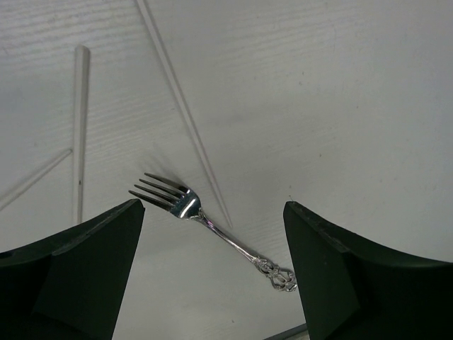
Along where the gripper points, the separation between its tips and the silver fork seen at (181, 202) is 49 mm.
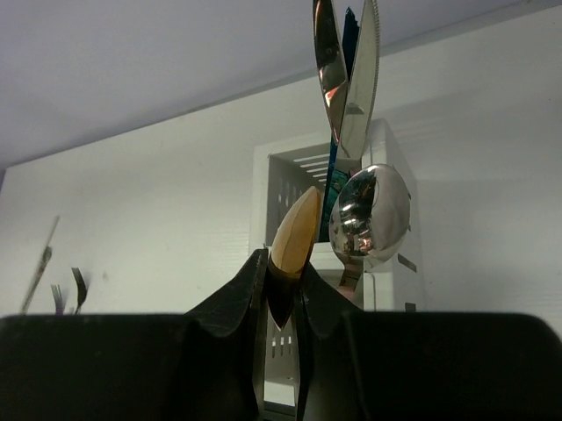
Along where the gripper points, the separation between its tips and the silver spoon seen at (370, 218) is 37 mm.
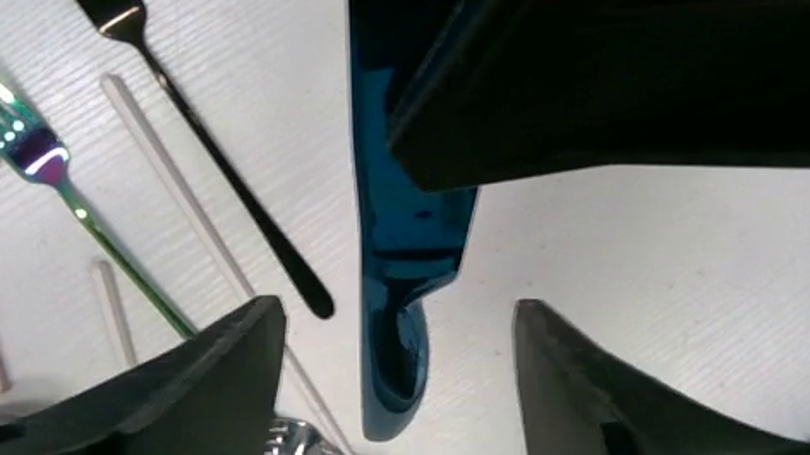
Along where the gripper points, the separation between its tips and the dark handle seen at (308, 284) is 104 mm.
